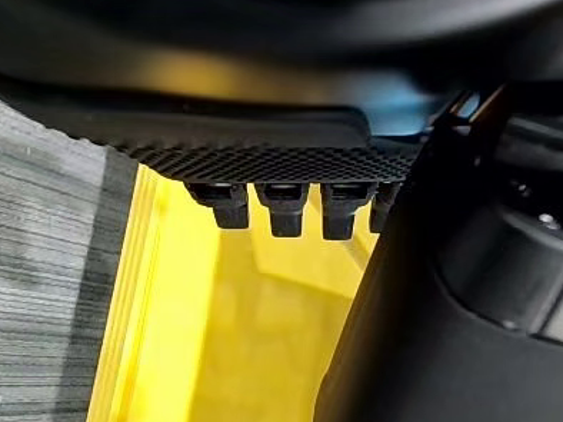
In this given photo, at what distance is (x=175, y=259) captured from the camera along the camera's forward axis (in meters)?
0.475

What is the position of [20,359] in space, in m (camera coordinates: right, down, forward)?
(-0.307, 0.177, 0.523)

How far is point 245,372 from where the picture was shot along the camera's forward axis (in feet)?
1.733

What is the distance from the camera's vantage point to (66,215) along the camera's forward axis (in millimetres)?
568

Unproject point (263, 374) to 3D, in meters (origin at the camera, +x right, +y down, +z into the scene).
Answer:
(-0.023, 0.213, 0.547)

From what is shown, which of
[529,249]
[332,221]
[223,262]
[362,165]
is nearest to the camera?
[529,249]

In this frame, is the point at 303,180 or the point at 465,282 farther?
the point at 303,180

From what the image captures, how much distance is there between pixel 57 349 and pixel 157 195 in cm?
25.2

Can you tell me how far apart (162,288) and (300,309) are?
0.694 ft

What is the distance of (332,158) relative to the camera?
94 mm

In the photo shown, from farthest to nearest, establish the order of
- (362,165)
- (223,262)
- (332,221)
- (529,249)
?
(223,262)
(332,221)
(362,165)
(529,249)

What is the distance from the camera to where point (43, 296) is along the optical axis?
544 mm

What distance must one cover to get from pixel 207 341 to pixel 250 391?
9.8 cm

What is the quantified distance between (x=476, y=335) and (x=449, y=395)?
11 millimetres

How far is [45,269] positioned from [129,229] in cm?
14.9

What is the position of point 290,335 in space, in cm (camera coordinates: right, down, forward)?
(1.3, 17.2, 58.3)

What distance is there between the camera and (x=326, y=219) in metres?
0.186

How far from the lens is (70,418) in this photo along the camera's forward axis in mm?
548

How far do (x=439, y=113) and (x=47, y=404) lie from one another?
0.619 m

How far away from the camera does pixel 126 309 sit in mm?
452

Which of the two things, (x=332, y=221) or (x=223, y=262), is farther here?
(x=223, y=262)

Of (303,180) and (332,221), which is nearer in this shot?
(303,180)

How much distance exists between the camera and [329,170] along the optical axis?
107mm
